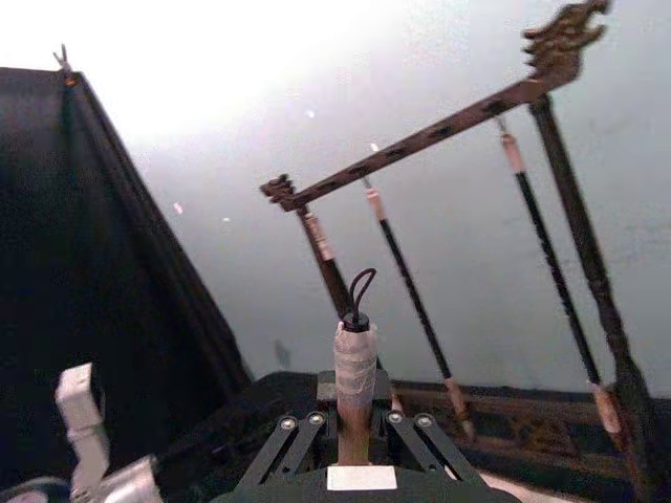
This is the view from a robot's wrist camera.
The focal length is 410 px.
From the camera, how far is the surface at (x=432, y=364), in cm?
63.1 cm
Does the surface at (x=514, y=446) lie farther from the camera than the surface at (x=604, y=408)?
Yes
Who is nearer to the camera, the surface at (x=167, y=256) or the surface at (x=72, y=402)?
The surface at (x=72, y=402)
